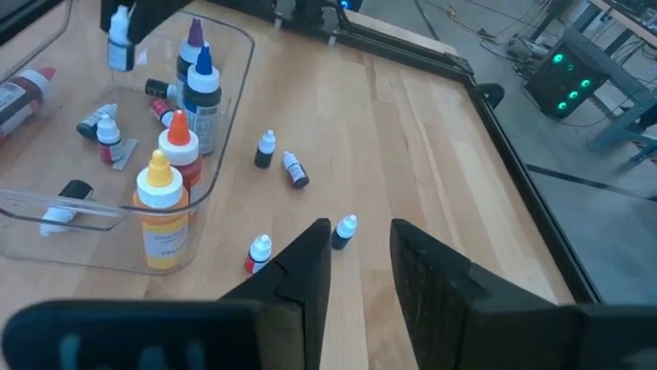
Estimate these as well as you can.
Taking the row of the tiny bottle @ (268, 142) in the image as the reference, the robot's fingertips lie below it.
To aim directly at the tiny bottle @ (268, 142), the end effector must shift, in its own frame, down.
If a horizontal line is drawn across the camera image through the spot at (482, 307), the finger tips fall above it.
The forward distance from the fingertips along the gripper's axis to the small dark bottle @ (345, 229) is 189 mm.
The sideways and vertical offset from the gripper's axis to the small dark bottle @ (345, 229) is 5 mm right and 97 mm down.
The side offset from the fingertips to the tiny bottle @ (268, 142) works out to 76 mm left.
